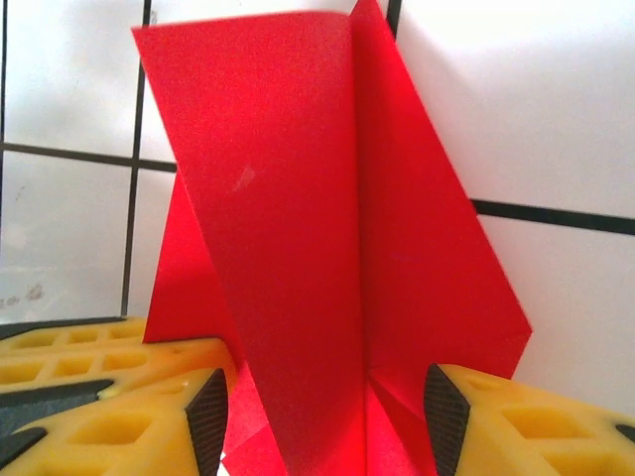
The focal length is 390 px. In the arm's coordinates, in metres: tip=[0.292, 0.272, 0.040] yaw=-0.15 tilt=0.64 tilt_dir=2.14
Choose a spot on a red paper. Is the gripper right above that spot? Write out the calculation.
Red paper: pixel (355, 275)
Spot straight below the gripper: (355, 364)
Gap right in the image ≈ 0.000 m
Gap up in the image ≈ 0.025 m
Image right, in the arm's axes = (cos(yaw), sin(yaw)) = (cos(-0.15), sin(-0.15)) = (0.989, -0.149)
Image up, in the arm's axes = (-sin(yaw), cos(yaw)) = (0.149, 0.989)
Move = gap right * image right + gap up * image up = 0.000 * (0.989, -0.149) + 0.025 * (0.149, 0.989) = (0.004, 0.025) m
Goal = tip + move = (0.292, 0.272) + (0.004, 0.025) = (0.296, 0.297) m
Length of the move = sqrt(0.004^2 + 0.025^2) = 0.025 m
Lined up (within 0.02 m)? 0.025 >= 0.02, so no
